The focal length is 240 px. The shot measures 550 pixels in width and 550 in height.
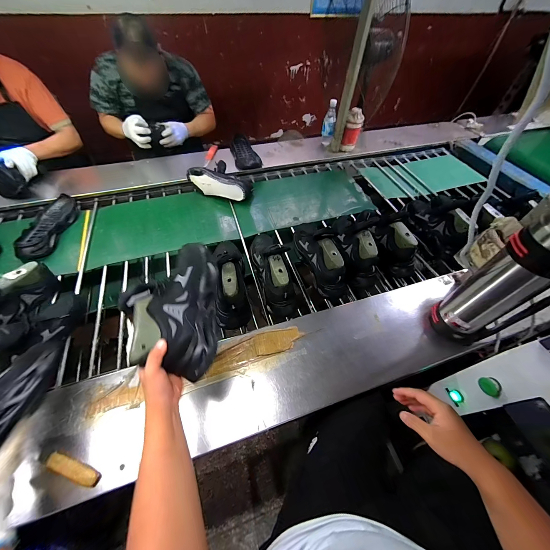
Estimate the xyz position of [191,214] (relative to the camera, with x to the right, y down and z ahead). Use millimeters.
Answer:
(-360, -263, 1045)

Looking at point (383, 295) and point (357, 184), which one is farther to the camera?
point (357, 184)

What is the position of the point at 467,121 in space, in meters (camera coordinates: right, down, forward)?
(1.383, -1.099, 1.730)

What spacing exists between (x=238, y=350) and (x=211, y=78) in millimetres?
2384

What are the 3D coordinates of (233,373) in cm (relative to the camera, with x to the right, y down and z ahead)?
(-10.9, 25.5, 62.6)

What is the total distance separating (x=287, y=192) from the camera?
1144 mm

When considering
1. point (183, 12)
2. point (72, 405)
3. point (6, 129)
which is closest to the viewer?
point (72, 405)

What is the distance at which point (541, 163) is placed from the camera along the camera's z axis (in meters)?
1.69

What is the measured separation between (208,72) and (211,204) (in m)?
1.67

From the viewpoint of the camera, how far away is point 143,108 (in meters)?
1.29

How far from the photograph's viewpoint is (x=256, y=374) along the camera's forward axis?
613 mm

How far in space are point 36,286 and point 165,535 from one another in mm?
751

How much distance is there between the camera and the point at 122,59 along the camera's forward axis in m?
1.01

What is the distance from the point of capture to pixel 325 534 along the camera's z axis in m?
0.41

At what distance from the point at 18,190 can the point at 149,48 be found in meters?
0.82

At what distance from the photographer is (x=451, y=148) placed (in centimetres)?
156.4

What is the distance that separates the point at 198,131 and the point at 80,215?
0.78 meters

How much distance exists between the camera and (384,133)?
1482 millimetres

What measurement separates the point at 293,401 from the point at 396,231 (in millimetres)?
636

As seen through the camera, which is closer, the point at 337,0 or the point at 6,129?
the point at 6,129

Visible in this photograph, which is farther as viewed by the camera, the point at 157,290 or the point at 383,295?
the point at 383,295

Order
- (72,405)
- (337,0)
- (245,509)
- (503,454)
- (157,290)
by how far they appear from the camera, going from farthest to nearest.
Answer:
1. (337,0)
2. (245,509)
3. (503,454)
4. (72,405)
5. (157,290)

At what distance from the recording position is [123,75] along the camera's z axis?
3.391 ft
